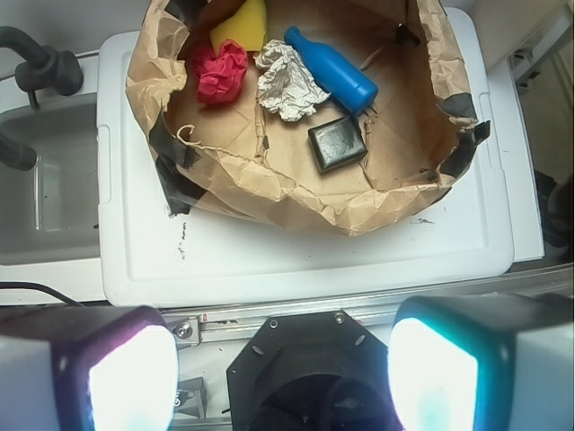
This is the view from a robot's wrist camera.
Q: What depth does the camera see the black box at x=337, y=143 at? Use a full sentence.
A: The picture puts the black box at x=337, y=143 at a depth of 279 mm.
Q: How far away does the blue bottle at x=330, y=69 sit from the point where this was shot? Use a full sentence.
A: By my estimate, the blue bottle at x=330, y=69 is 278 mm from the camera.
Q: Can you measure the blue bottle at x=330, y=69 to point x=487, y=227? Use a full sentence.
A: The real-world distance between the blue bottle at x=330, y=69 and point x=487, y=227 is approximately 222 mm.
Q: Find the distance between point x=487, y=227 and the camera. Use a full sentence.
A: The camera is separated from point x=487, y=227 by 289 mm.
Q: Distance of point x=298, y=294 from the lens? Use a full sentence.
A: Point x=298, y=294 appears at a camera distance of 285 mm.
